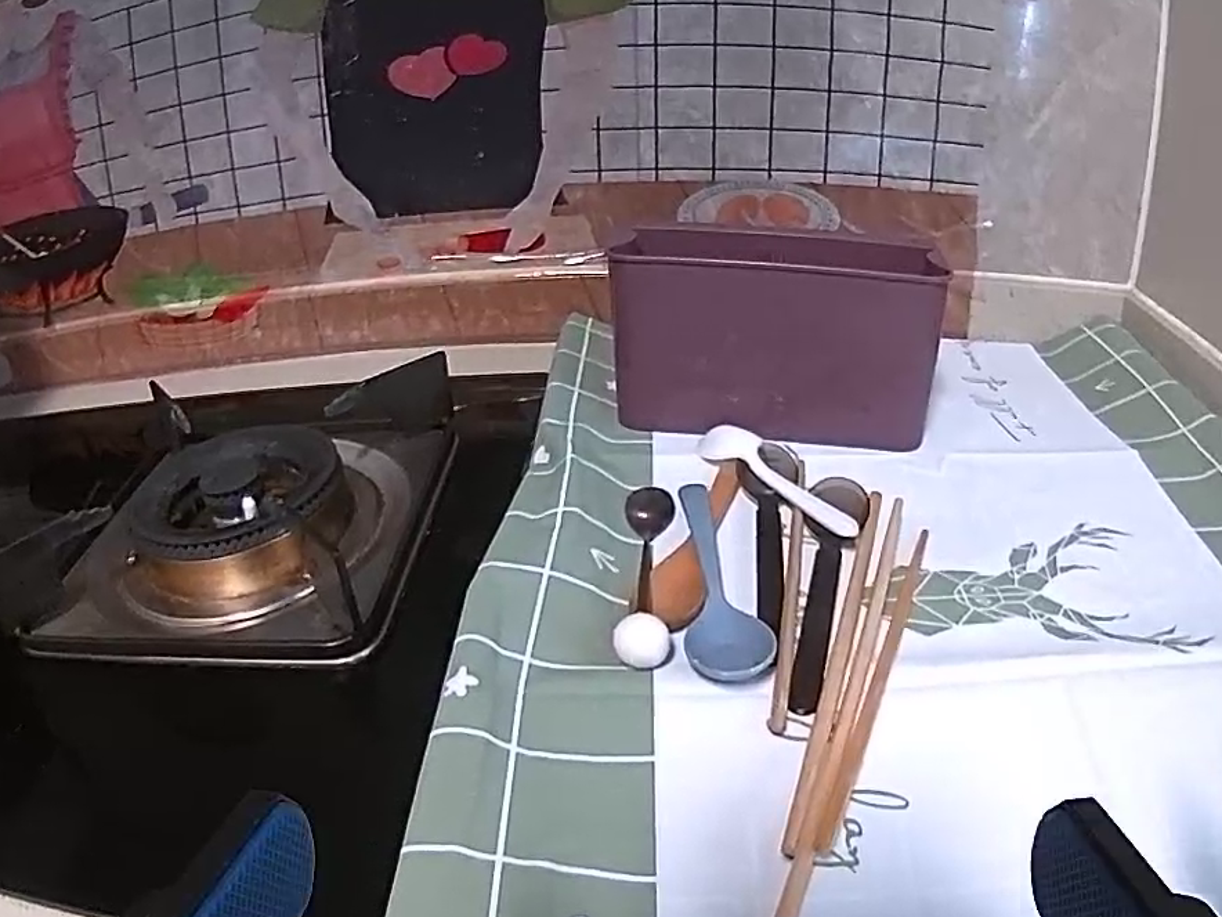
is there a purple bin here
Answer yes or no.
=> Yes.
